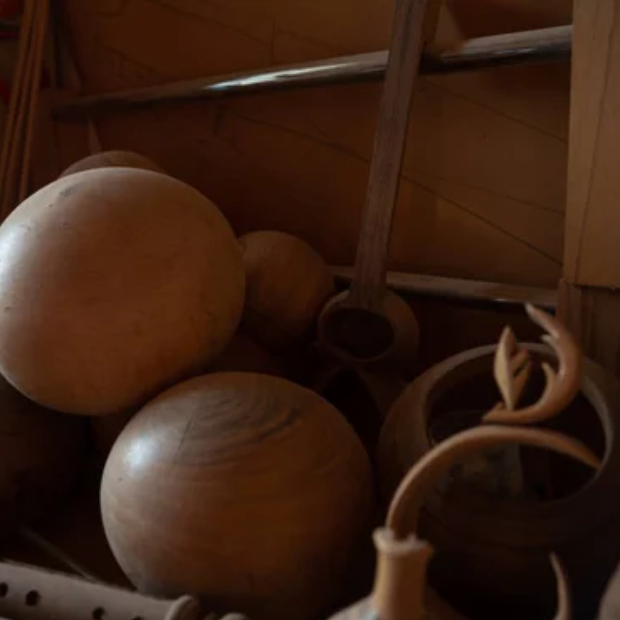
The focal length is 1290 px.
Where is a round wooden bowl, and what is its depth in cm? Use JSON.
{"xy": [541, 526], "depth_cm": 98.5}
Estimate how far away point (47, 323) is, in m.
1.09
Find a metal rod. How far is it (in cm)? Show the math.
Location: (330, 71)
Edge pixels: (57, 106), (567, 41)
Span in the image = √((567 − 57)² + (106 − 41)²) = 514 px
Physical span ≈ 55.6 cm
Depth = focal length × physical span / span in the image = 1290 × 55.6 / 514 = 139.5 cm
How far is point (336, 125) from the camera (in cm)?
152.2
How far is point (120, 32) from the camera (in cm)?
173.5
